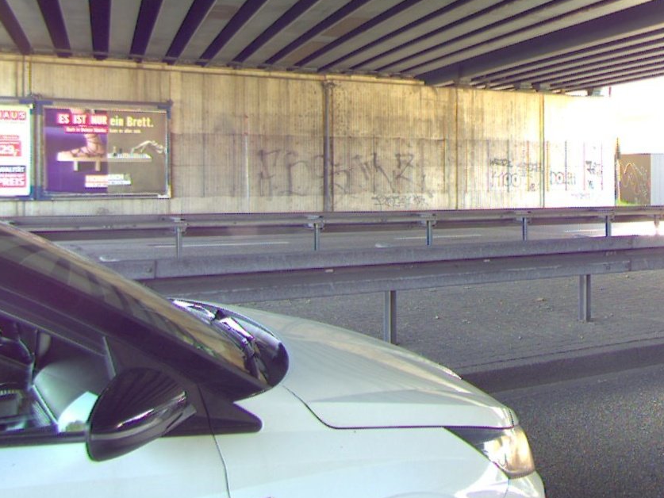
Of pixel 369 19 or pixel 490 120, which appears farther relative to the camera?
pixel 490 120

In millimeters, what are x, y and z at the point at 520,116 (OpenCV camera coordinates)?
(7709, -5161, 31000)

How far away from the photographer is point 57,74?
23.9m

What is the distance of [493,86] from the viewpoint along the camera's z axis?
30.3 meters

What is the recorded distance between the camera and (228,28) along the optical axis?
78.2ft

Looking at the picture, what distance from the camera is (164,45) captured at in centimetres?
2569

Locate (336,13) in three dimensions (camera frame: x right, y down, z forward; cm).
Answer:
(12, -559, 1902)

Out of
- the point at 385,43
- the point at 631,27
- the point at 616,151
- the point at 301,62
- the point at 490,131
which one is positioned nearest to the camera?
the point at 631,27

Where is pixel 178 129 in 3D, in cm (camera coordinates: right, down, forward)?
(-486, -371, 2547)

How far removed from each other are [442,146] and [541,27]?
9768mm

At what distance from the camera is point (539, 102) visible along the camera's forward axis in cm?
3129

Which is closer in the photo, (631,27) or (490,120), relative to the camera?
(631,27)

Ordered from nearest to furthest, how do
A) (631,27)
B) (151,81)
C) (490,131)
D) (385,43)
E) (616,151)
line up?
(631,27) < (385,43) < (151,81) < (490,131) < (616,151)

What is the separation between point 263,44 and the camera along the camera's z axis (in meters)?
23.7

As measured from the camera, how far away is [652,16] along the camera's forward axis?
1905 centimetres

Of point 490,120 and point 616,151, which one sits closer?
point 490,120

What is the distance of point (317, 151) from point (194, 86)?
4.70m

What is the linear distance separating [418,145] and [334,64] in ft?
14.1

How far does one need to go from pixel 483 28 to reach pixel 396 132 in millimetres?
8373

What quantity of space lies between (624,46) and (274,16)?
35.7 ft

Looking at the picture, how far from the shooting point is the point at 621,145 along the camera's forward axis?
36.5m

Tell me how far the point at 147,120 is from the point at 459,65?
40.9ft

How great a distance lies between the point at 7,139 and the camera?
77.1 feet
